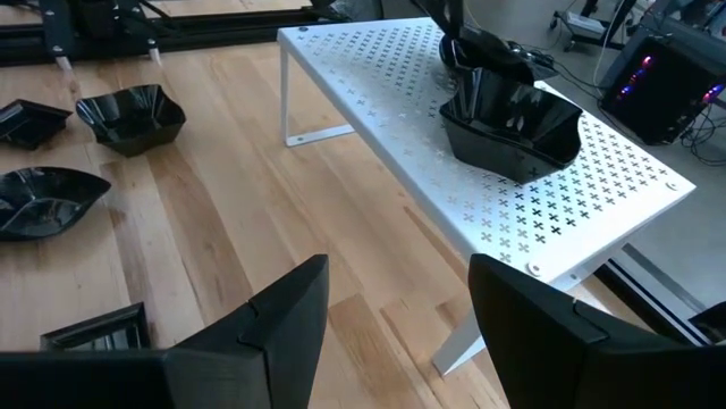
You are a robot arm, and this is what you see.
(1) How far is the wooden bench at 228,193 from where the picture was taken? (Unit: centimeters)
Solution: about 38.5 centimeters
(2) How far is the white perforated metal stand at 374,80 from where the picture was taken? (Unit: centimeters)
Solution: about 32.2 centimeters
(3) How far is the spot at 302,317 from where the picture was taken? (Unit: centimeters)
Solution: about 7.6 centimeters
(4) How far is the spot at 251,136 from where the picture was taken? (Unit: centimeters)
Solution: about 45.2 centimeters
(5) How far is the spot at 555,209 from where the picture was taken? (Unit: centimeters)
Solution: about 24.5 centimeters
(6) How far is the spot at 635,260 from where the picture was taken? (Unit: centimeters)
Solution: about 165.8 centimeters
